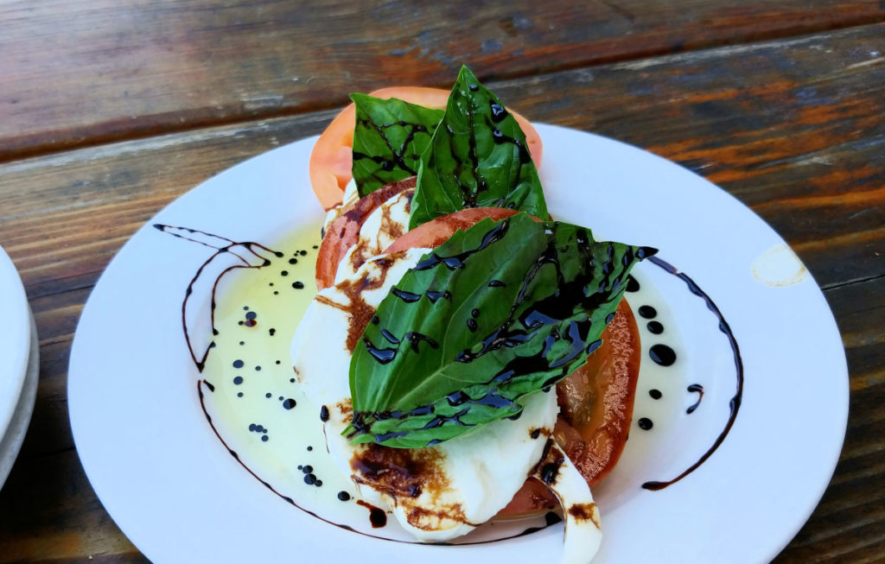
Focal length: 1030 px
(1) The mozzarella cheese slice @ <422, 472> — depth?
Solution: 25.7 cm
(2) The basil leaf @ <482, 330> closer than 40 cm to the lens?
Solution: yes
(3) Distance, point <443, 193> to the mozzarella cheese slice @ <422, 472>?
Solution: 8.7 cm
